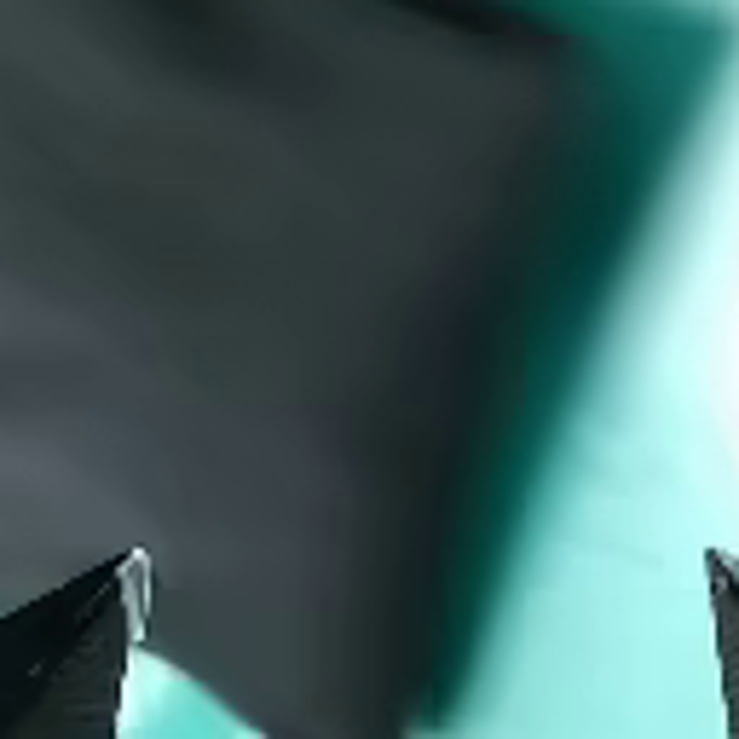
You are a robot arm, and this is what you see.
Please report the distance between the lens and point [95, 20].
25.2 cm
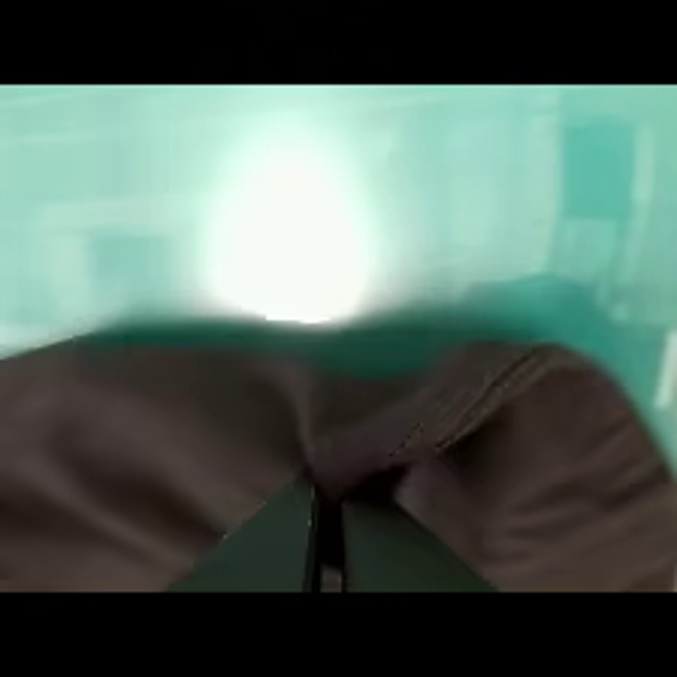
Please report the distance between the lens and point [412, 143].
21.0 cm
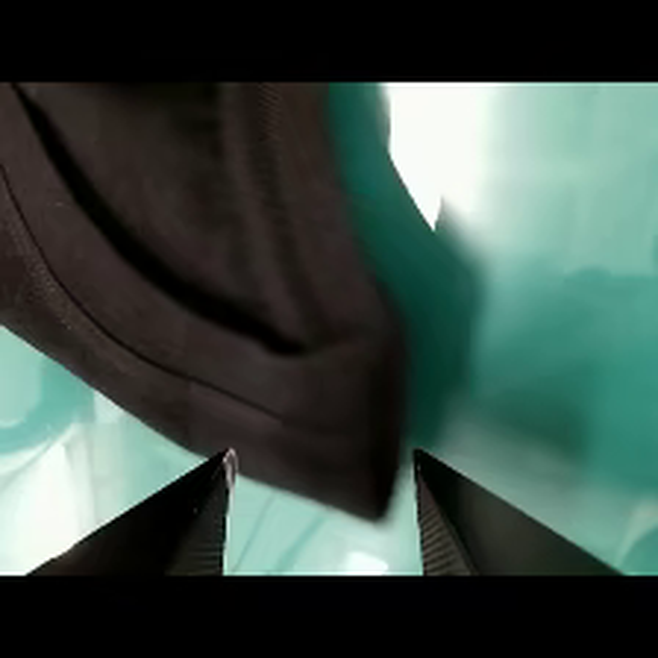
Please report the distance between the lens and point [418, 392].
16.0 cm
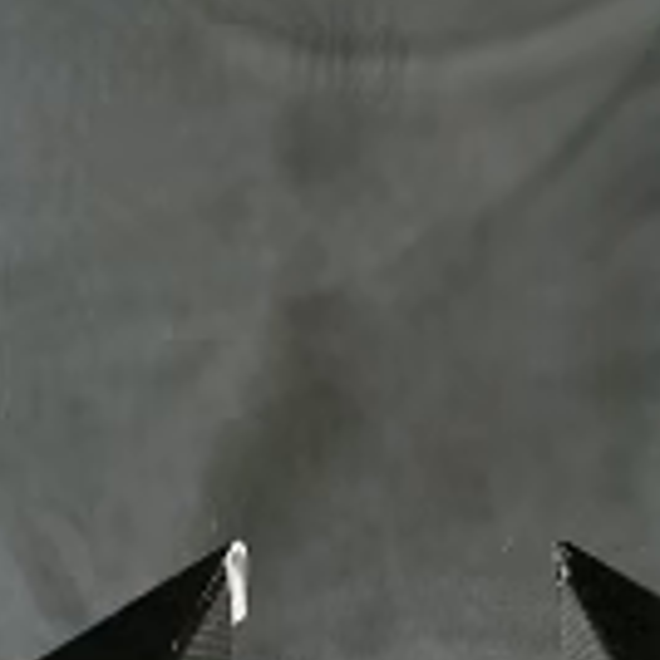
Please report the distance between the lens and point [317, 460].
23.0 cm
